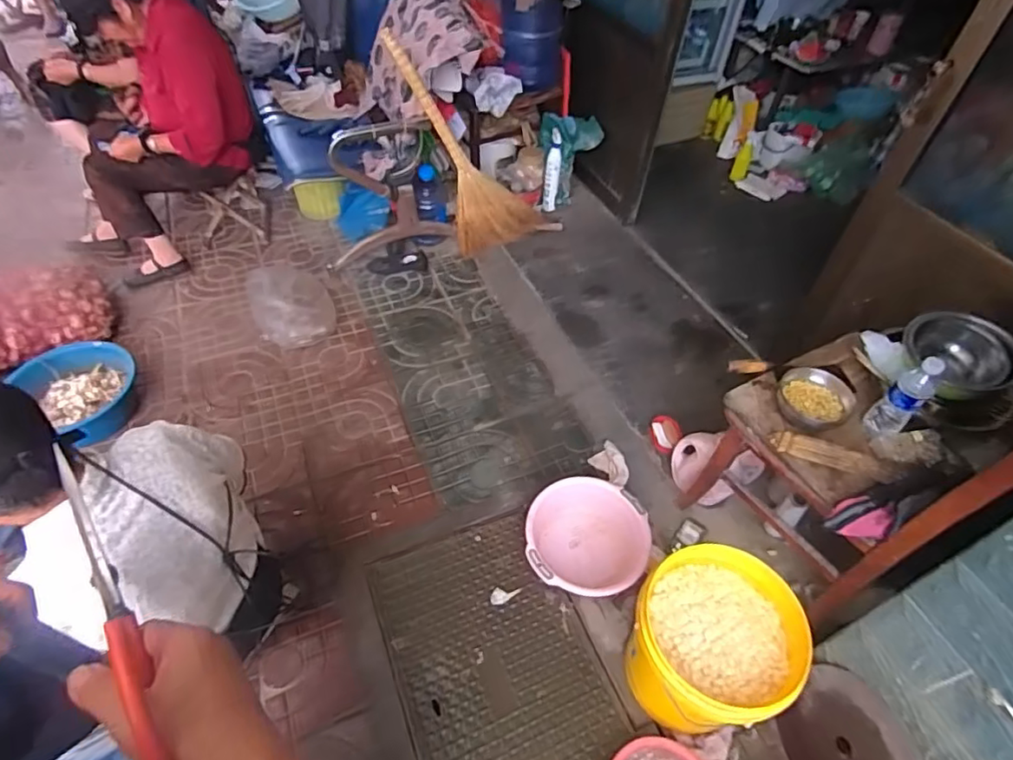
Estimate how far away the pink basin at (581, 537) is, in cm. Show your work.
Edge pixels: (524, 535), (652, 535)
True size: about 33.2 cm
Apparent size = 652 - 524 = 128 px
Focal length: about 560 px
Distance from the camera = focal length * true size / apparent size = 560 * 33.2 / 128 = 145.2 cm
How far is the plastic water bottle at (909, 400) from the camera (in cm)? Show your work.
Edge pixels: (942, 359), (872, 433)
True size: about 19.1 cm
Apparent size = sqrt((942 - 872)^2 + (433 - 359)^2) = 102 px
Distance from the camera = focal length * true size / apparent size = 560 * 19.1 / 102 = 104.9 cm
